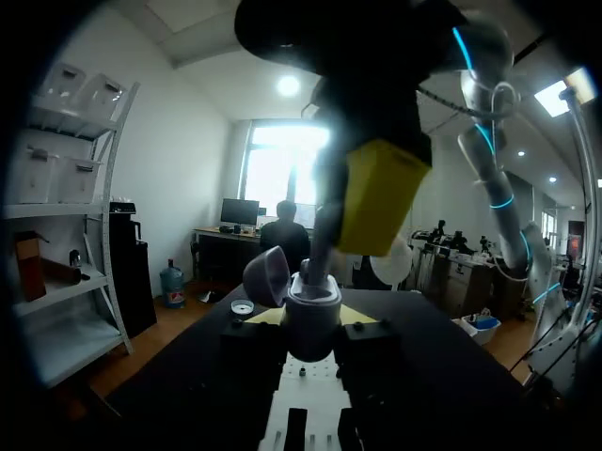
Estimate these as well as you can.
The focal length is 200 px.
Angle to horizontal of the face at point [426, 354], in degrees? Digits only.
0
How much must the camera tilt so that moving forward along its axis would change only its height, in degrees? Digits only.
87
